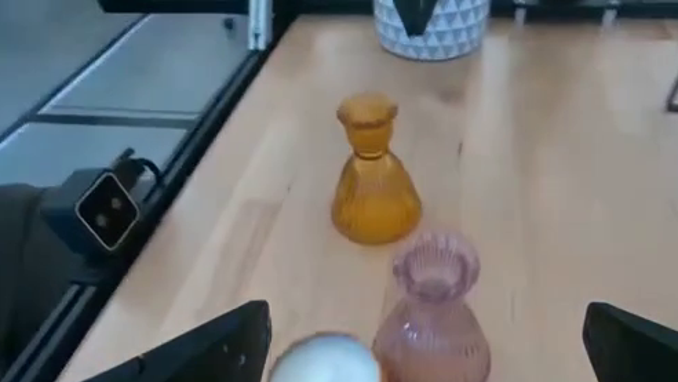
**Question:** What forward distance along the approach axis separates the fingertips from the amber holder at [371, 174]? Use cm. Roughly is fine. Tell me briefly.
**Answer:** The amber holder at [371, 174]: 21 centimetres.

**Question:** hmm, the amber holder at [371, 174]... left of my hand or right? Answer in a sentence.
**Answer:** I'm going with left.

